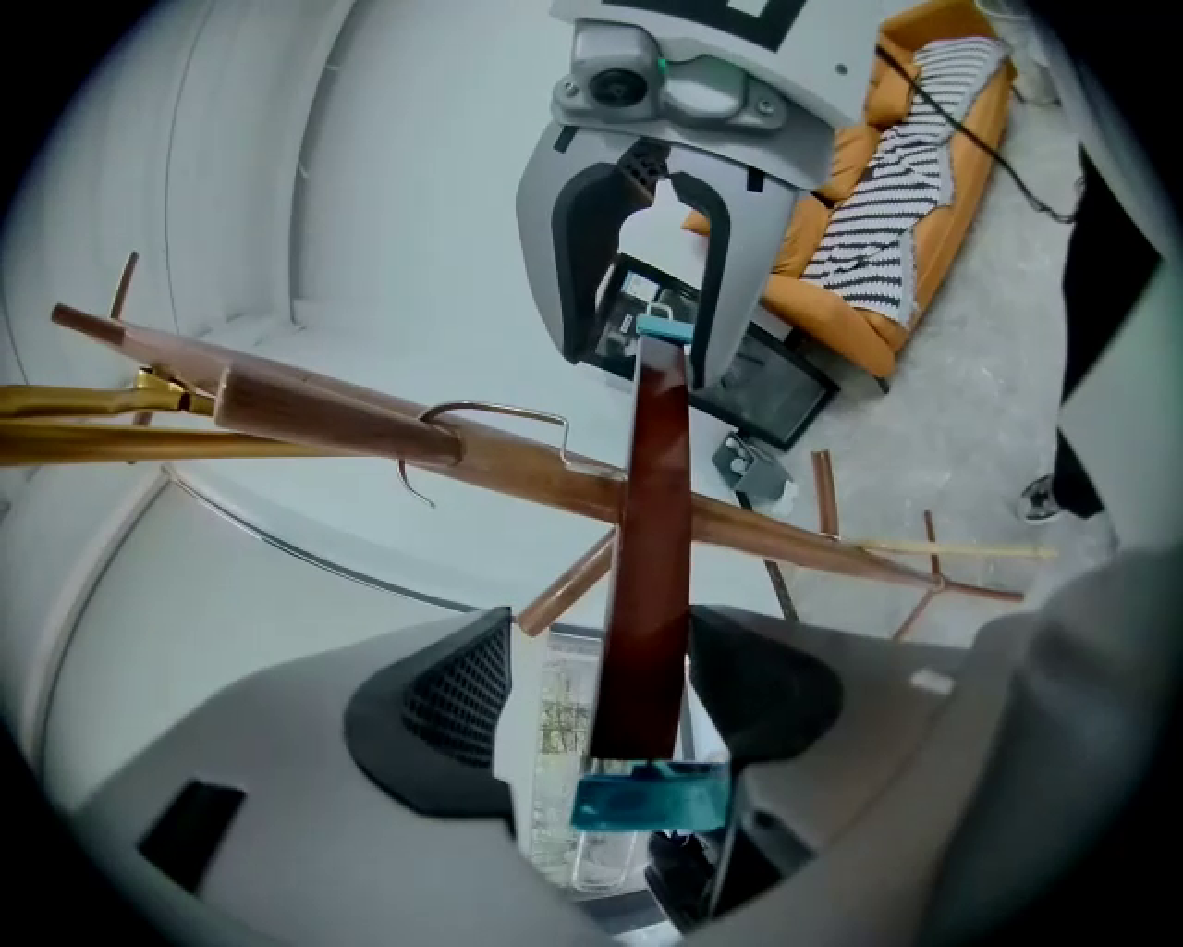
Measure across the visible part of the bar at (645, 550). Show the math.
Real size ~ 2.9 cm
Edges: (617, 547), (691, 556)
Size in the image = sqrt((691 - 617)**2 + (556 - 547)**2) = 75 px
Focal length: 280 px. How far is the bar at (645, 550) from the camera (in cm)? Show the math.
Distance = focal length * real size / size in the image = 280 * 2.9 / 75 = 10.8 cm
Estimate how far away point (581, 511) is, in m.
0.142
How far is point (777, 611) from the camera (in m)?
0.890
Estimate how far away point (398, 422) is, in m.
0.089
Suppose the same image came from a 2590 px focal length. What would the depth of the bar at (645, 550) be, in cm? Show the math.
Distance = focal length * real size / size in the image = 2590 * 2.9 / 75 = 100.1 cm
